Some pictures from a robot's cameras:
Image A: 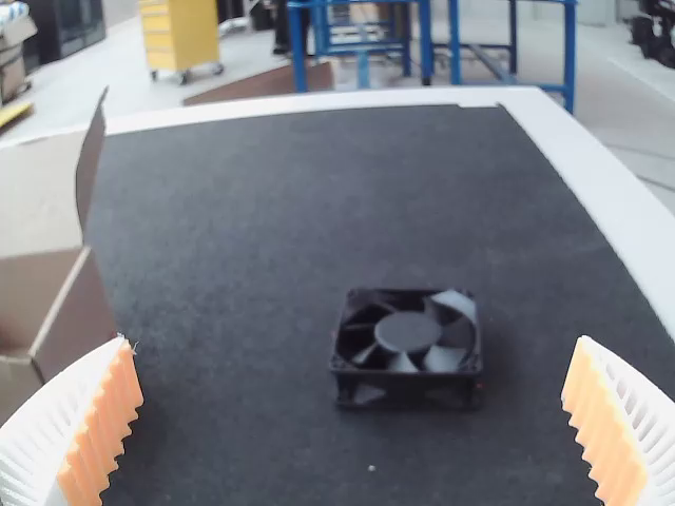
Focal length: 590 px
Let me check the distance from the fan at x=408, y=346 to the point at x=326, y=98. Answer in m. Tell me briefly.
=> About 0.762 meters, straight-line.
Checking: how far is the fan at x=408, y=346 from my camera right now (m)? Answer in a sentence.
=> It's roughly 0.365 meters from the lens.
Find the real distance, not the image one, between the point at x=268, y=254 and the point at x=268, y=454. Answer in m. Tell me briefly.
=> Just about 0.244 meters.
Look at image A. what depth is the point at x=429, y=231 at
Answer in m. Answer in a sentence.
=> It's about 0.560 meters away.
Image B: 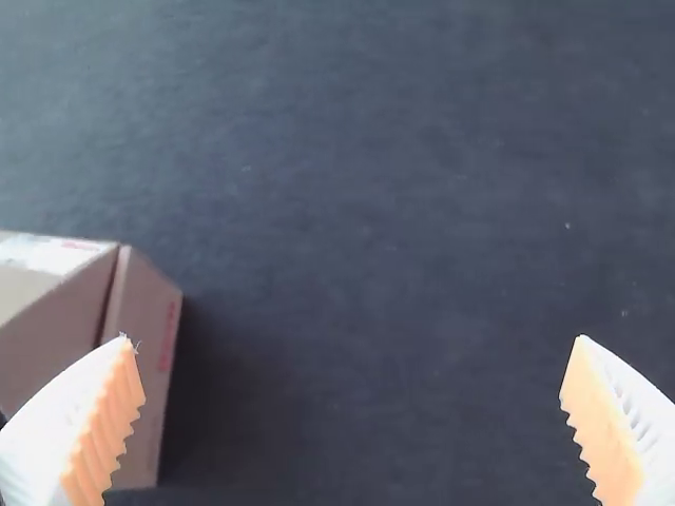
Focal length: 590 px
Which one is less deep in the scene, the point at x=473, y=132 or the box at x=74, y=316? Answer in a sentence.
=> The box at x=74, y=316 is the nearer one.
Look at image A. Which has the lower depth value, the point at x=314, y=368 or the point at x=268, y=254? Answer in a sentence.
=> That's the point at x=314, y=368.
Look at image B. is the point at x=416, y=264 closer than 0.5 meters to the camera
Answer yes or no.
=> yes
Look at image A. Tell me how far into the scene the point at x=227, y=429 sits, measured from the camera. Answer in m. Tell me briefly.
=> Roughly 0.352 meters.
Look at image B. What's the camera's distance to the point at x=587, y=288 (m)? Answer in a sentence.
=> I'd estimate 0.343 meters.
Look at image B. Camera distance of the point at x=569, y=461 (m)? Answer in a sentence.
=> It's 0.309 meters away.
